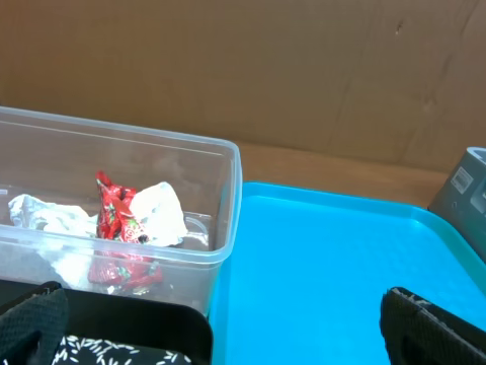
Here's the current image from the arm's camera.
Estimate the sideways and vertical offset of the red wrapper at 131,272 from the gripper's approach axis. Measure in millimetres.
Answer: left: 62 mm; down: 76 mm
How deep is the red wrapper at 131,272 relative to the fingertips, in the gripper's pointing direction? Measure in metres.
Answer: 0.099 m
